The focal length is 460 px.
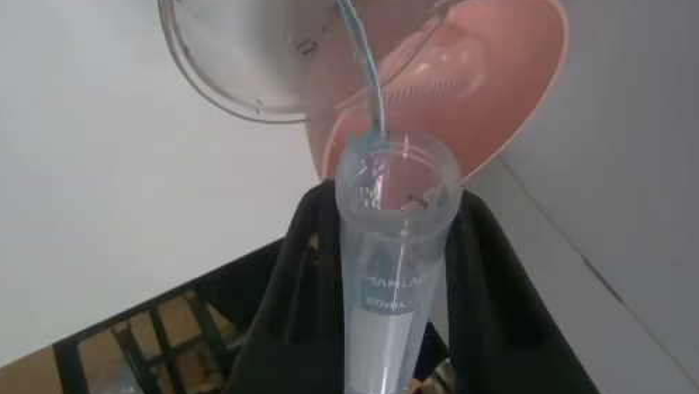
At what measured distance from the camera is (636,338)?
0.377 metres

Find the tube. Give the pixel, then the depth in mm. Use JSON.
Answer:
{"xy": [388, 279], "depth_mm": 118}

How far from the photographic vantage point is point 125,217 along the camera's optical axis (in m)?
0.287

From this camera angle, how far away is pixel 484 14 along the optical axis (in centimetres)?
25.9

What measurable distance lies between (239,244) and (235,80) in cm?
16.6

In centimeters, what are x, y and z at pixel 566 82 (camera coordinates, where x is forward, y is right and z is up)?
(33.8, 15.9, 8.4)

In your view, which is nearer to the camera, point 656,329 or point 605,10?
point 605,10

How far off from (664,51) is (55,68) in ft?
1.030

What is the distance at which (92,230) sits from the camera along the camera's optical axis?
28.0 cm

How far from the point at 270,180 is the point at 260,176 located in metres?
0.011

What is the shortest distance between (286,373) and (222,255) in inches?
12.51

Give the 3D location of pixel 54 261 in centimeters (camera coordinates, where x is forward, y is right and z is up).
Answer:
(28.5, -18.6, -4.0)

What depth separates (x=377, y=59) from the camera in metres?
0.187

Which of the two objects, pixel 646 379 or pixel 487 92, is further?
pixel 646 379

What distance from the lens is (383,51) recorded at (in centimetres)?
18.8

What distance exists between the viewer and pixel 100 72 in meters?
0.208

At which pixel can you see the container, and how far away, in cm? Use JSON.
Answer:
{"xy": [251, 40], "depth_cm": 23.5}

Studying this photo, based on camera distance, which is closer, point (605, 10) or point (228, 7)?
point (228, 7)

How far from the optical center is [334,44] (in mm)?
226
